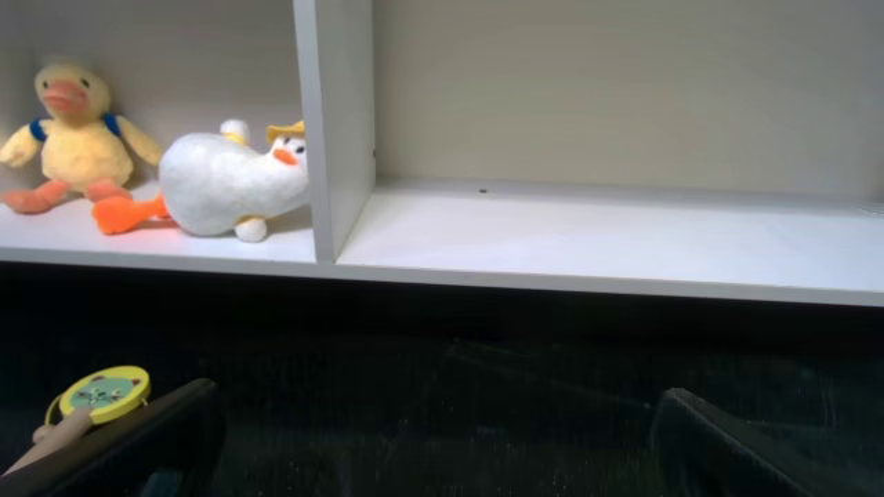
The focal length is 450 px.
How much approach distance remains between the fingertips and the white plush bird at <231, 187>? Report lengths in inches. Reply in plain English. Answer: The white plush bird at <231, 187>: 8.8 inches.
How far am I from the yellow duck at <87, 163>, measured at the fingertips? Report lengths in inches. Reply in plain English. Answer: Looks like 16.8 inches.
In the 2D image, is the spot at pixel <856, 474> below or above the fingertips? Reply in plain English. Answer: In the 2D image, the spot at pixel <856, 474> is below the fingertips.
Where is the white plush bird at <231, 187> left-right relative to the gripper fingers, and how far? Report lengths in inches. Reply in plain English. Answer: Approximately 5.9 inches to the left.
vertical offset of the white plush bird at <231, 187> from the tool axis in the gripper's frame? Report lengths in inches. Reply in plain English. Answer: You'd move 1.4 inches down.
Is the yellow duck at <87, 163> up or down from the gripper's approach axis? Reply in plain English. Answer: Move the gripper down.
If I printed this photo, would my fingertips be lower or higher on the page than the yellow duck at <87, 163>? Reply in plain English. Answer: The fingertips are lower in the photo.
